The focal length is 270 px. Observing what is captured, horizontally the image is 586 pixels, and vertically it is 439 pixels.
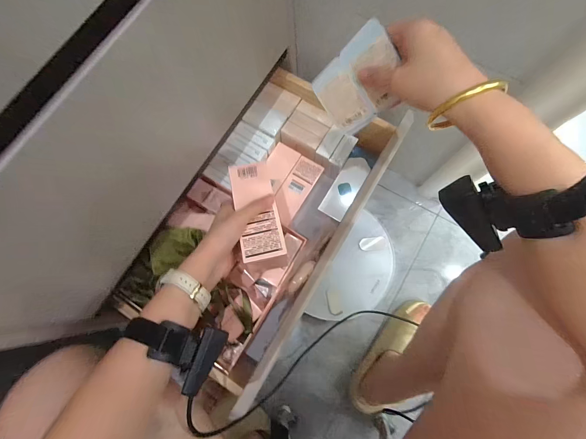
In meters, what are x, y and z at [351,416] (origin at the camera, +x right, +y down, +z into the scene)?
(0.126, 0.423, 0.586)

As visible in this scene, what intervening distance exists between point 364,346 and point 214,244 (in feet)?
1.475

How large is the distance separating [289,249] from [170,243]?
0.641 feet

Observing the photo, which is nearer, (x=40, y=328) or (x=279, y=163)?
(x=40, y=328)

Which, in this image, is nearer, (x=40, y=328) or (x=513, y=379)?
(x=513, y=379)

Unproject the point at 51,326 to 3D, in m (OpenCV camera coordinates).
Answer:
(-0.264, 0.117, 0.297)

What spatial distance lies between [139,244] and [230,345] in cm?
21.3

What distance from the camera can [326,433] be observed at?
584 millimetres

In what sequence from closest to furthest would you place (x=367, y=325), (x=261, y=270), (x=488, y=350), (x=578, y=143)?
(x=488, y=350)
(x=261, y=270)
(x=367, y=325)
(x=578, y=143)

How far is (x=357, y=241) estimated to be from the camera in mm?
645

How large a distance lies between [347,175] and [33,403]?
54.3 cm

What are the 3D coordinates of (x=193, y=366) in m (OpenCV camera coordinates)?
(-0.105, 0.156, 0.289)

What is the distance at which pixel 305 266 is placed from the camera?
0.479 meters

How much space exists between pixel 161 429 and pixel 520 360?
13.78 inches

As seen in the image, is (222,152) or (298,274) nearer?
(298,274)

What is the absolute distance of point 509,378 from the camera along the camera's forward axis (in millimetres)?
252

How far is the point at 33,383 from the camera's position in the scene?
281mm

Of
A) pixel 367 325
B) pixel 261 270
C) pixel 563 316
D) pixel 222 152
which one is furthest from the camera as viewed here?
pixel 367 325

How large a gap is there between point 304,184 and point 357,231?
0.192m

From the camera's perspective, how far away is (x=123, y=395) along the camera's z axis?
24.3cm

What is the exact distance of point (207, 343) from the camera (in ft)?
0.998

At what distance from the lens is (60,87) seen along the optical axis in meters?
0.205

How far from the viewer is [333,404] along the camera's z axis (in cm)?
59.3
